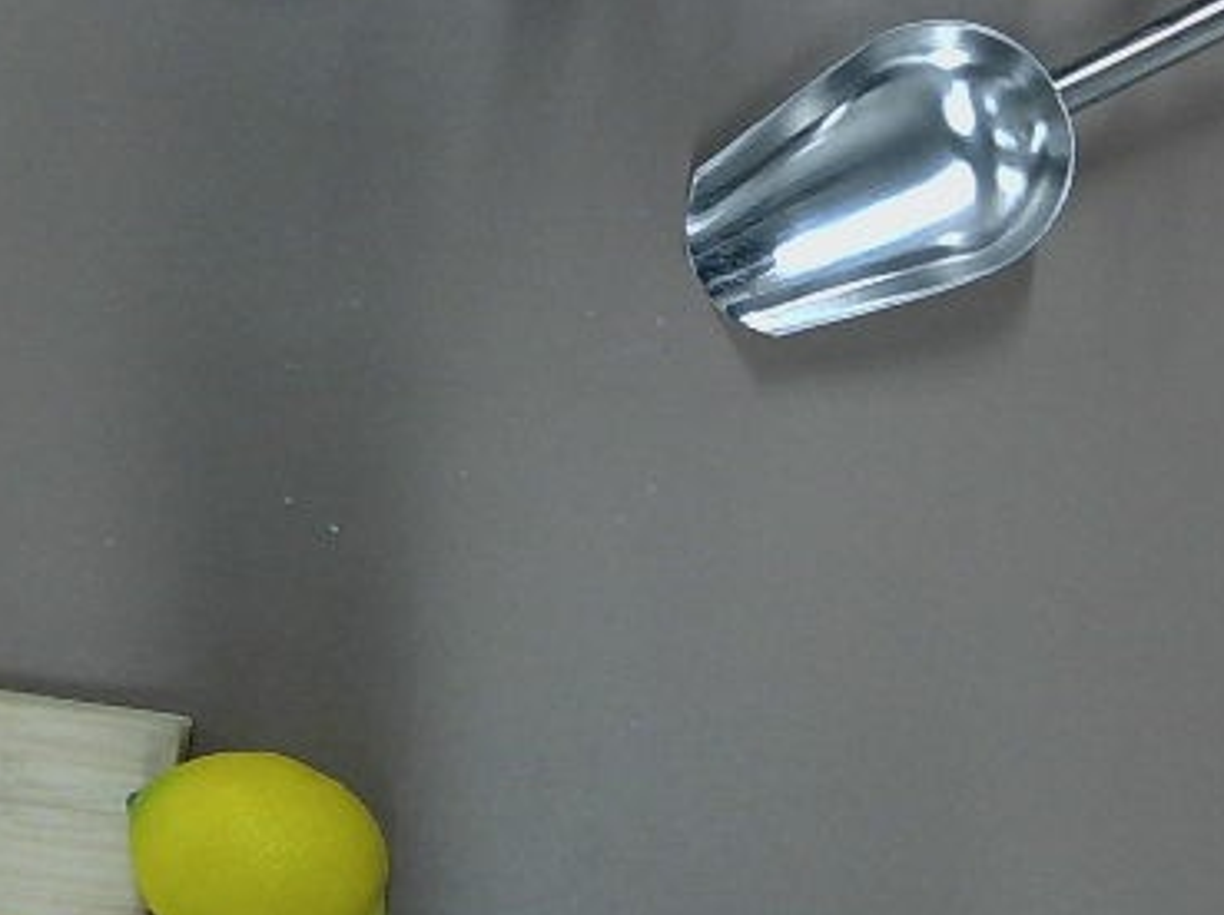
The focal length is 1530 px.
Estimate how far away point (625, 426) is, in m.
0.580
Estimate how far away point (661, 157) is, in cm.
59.5
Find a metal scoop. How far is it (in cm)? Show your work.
Pixel: (913, 170)
Edge pixels: (917, 24), (1052, 221)
Size in the image = √((1052 − 917)² + (221 − 24)²) = 239 px
Actual size ≈ 8.8 cm
Depth = focal length × actual size ÷ size in the image = 1530 × 8.8 ÷ 239 = 56.3 cm
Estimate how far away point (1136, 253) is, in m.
0.607
